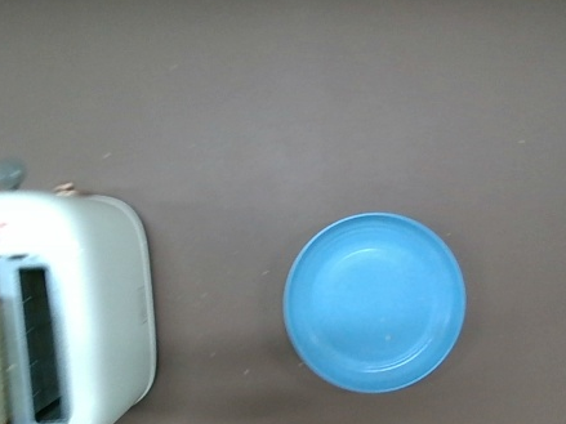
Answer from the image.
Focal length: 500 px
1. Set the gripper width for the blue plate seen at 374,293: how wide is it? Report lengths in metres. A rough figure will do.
About 0.20 metres, judging by the image.
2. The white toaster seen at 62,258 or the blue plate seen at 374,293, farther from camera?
Probably the blue plate.
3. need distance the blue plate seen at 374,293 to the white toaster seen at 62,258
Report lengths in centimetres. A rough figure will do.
Just about 31 centimetres.
